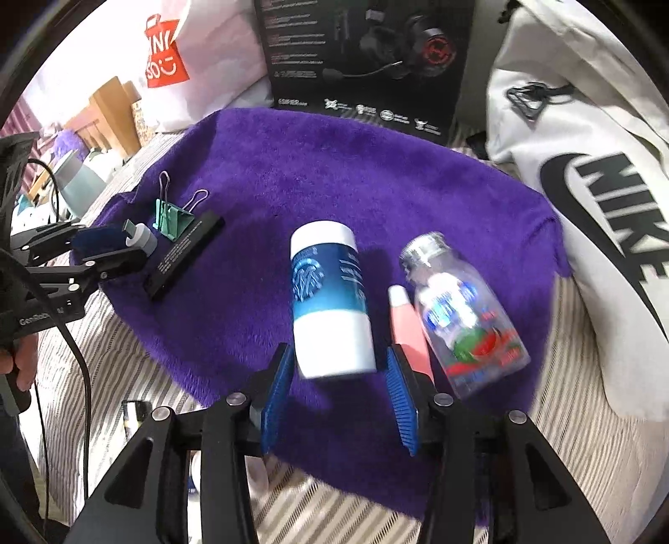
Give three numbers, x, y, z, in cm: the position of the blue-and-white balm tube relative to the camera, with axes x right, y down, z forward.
(-0.4, 1.5, 10.6)
